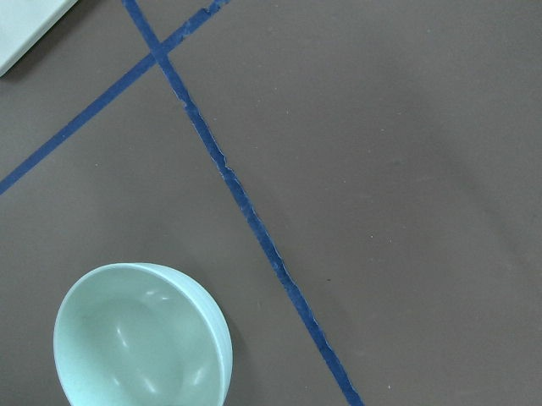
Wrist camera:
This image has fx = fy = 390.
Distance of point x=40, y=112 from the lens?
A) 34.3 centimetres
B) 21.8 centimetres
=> A) 34.3 centimetres
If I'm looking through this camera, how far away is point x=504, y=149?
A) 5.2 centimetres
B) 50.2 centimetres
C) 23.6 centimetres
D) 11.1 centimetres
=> C) 23.6 centimetres
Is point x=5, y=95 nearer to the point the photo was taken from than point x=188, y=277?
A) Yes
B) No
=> B) No
